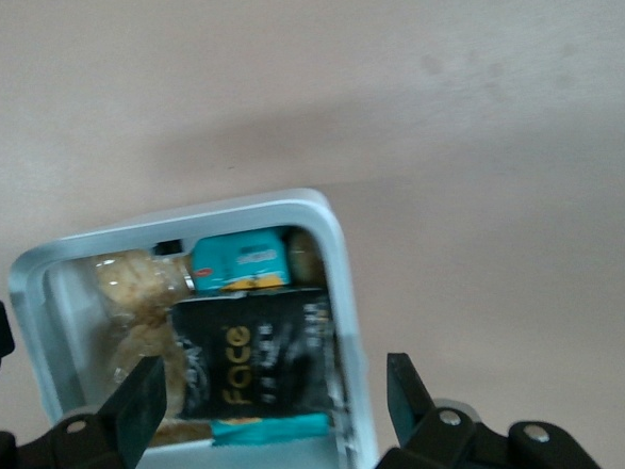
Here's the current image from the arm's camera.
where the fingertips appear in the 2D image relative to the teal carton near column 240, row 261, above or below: Below
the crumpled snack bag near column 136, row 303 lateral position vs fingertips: Left by 7.9 cm
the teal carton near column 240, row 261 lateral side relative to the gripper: Left
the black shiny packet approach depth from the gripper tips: 2.5 cm
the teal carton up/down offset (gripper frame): Up by 3.1 cm
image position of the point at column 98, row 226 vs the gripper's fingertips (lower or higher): Higher
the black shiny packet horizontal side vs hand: Left
